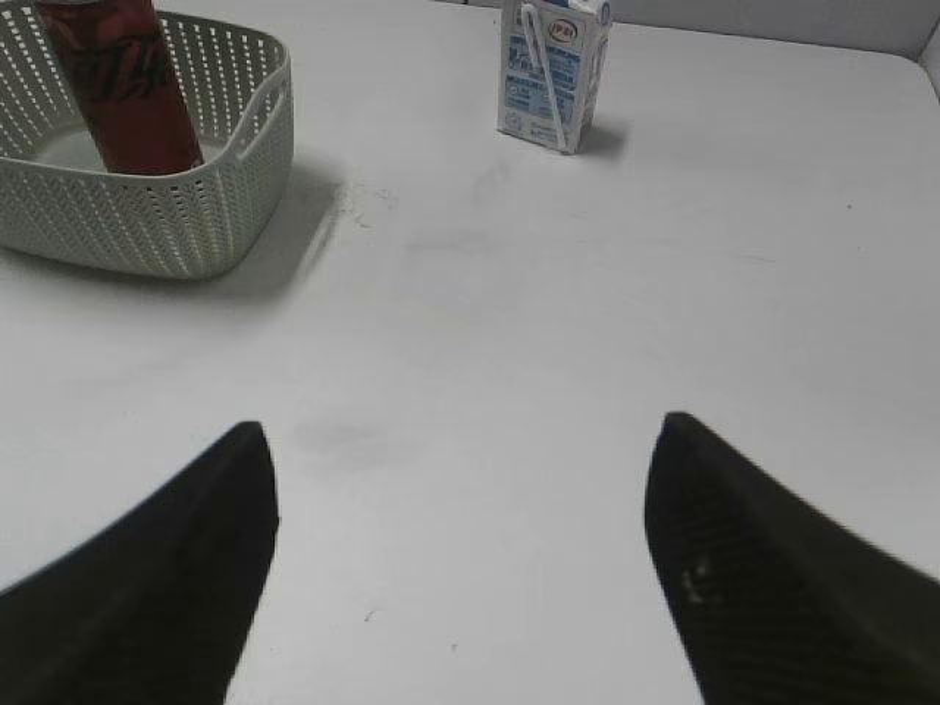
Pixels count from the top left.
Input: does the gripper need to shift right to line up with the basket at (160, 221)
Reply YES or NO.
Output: NO
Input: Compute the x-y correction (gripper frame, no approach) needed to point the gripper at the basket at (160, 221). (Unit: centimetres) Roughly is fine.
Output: 16 left / 4 down
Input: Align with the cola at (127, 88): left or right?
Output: left
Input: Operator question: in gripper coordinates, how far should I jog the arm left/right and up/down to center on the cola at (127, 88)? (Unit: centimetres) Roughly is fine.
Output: 17 left / 3 up
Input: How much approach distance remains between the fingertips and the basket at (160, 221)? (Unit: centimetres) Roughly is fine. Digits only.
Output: 28
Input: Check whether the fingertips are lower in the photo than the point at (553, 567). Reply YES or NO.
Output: NO
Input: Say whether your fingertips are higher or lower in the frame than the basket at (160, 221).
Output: lower
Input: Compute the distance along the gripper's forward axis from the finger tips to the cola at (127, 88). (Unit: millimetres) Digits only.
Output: 304
